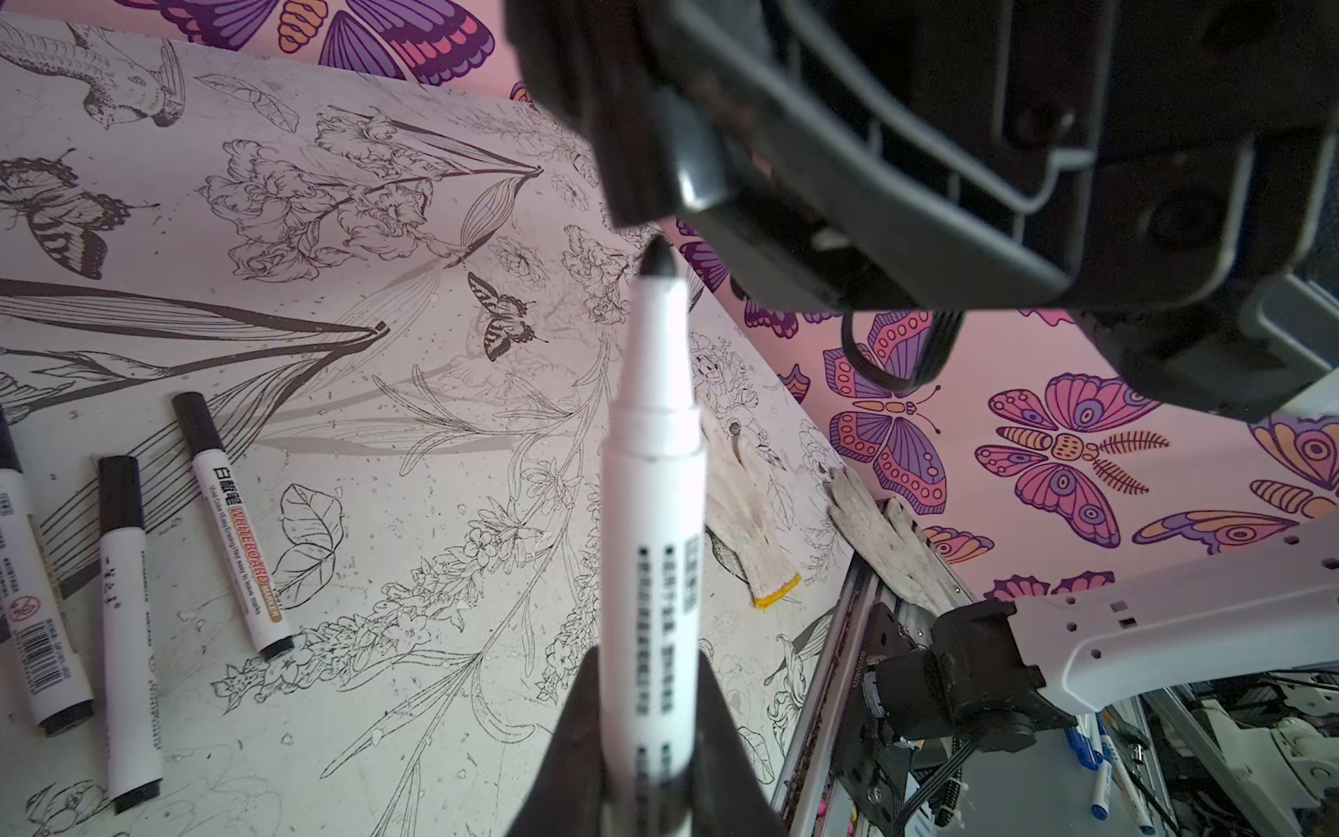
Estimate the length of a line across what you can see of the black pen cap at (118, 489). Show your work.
Real size ~ 3.3 cm
Edge pixels: (115, 456), (122, 528)
Apparent size = sqrt((122 - 115)**2 + (528 - 456)**2) = 72 px
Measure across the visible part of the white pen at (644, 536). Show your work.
Real size ~ 1.2 cm
Edge pixels: (601, 535), (700, 539)
Apparent size = sqrt((700 - 601)**2 + (539 - 535)**2) = 99 px
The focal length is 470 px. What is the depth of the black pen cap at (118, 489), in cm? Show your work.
Depth = focal length * real size / apparent size = 470 * 3.3 / 72 = 21.5 cm
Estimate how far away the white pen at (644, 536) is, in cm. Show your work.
Depth = focal length * real size / apparent size = 470 * 1.2 / 99 = 5.7 cm
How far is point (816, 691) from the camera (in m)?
0.416
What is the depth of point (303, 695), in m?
0.224
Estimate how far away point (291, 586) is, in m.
0.242
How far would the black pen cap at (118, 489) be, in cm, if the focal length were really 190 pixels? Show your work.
Depth = focal length * real size / apparent size = 190 * 3.3 / 72 = 8.7 cm
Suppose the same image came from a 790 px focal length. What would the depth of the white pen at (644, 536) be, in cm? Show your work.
Depth = focal length * real size / apparent size = 790 * 1.2 / 99 = 9.6 cm
